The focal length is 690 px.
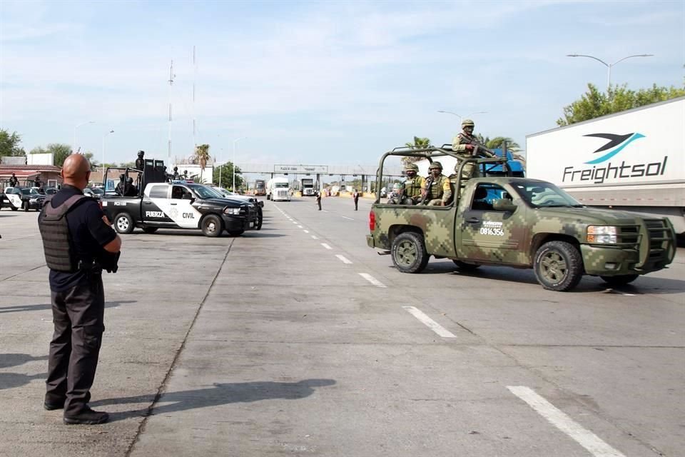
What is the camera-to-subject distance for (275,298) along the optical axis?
9.89m

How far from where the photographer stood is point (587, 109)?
4684 cm

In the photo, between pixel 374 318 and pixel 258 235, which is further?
pixel 258 235

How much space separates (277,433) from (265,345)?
2.50 m

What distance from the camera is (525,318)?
8.51m

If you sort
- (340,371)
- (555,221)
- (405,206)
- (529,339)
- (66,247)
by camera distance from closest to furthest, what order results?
(66,247) < (340,371) < (529,339) < (555,221) < (405,206)

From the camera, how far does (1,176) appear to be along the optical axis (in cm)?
7231

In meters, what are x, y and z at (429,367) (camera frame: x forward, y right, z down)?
(6.11, 0.76, 1.22)

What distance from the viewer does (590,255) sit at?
10.1 meters

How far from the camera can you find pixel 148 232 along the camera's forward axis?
942 inches

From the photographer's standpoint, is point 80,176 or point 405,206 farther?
point 405,206

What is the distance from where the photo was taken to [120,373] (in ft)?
18.7

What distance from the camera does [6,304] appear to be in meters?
8.93

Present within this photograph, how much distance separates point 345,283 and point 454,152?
3.36 meters

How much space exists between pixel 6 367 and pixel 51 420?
158 cm

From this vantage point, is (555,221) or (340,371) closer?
(340,371)

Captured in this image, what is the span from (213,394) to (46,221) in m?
1.77

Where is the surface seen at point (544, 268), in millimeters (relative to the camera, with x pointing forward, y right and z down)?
(10641, 3095, 608)

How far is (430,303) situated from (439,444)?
532 centimetres

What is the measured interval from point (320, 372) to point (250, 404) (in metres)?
1.00

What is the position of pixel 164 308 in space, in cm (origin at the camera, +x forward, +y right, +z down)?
(894, -230, 103)

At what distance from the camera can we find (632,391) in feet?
17.9

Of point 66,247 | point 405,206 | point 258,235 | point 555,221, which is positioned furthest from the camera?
point 258,235
